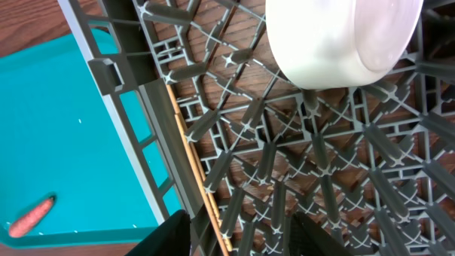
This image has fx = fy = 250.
(1) how much do we shift the wrist sideways to center the fingers on the white cup at (x=331, y=38)
Give it in cm.
Solution: 5.1 centimetres right
(2) Does the end effector have to travel left to line up with the rack at (x=114, y=75)?
Solution: Yes
(3) wrist view, how much up or down to line the jaws with the white cup at (x=331, y=38)? Give it in cm.
Solution: 6.4 centimetres up
(4) Would the white cup at (x=331, y=38) remain out ahead of the end effector after it moves 5 centimetres forward?
Solution: Yes
(5) From this vantage point, how far off is the rack at (x=114, y=75)? Give it in cm.
Solution: ~21.7 centimetres
